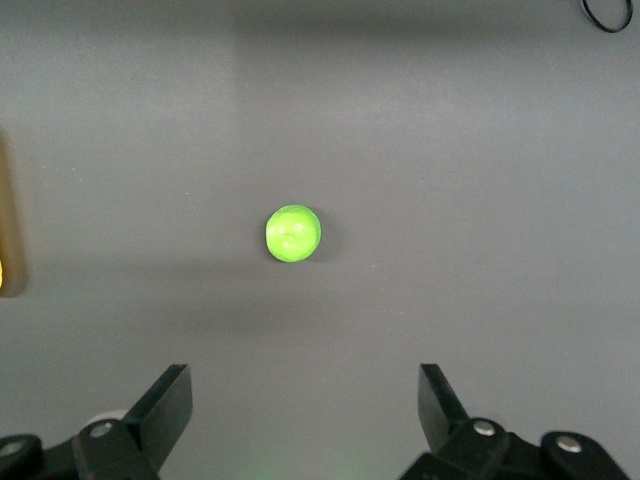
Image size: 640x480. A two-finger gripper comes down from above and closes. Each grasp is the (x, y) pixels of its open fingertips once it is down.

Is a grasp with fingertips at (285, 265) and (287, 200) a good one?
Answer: Yes

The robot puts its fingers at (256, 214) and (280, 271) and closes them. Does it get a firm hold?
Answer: No

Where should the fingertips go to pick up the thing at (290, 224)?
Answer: [[262, 220], [323, 246]]

